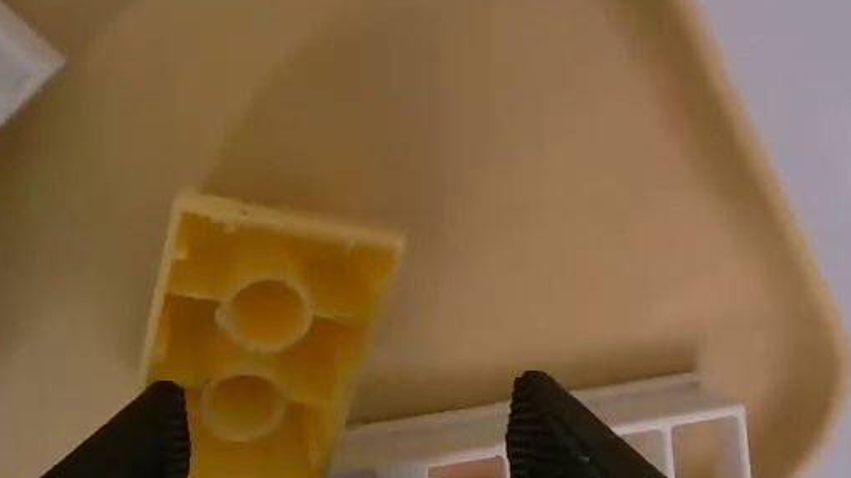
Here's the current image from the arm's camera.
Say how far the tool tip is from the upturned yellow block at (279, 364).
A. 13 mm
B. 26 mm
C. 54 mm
A
